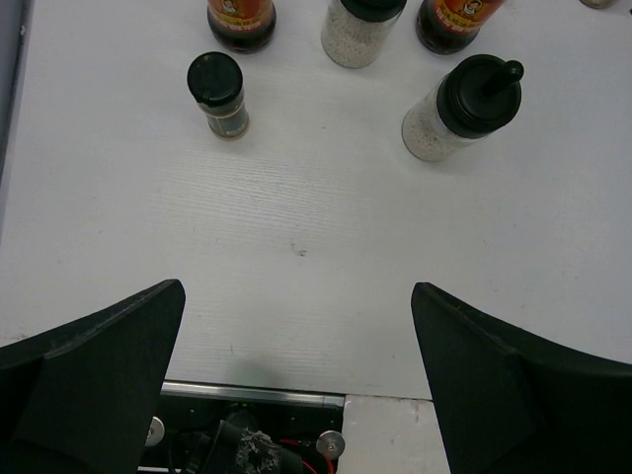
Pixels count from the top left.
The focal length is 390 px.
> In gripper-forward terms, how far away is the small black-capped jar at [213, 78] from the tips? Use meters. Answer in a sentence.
In the pointing direction, the distance still to close between the jaws and the small black-capped jar at [213, 78] is 0.19 m.
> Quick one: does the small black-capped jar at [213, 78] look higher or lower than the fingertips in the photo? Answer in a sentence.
In the photo, the small black-capped jar at [213, 78] appears higher than the fingertips.
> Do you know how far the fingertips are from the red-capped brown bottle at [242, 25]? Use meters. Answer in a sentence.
Right now, the red-capped brown bottle at [242, 25] is 0.28 m from the gripper tips.
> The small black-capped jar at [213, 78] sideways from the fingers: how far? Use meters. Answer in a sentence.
Measured left/right from the fingertips, the small black-capped jar at [213, 78] sits 0.07 m left.
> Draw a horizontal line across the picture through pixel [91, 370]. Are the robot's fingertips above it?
Yes.
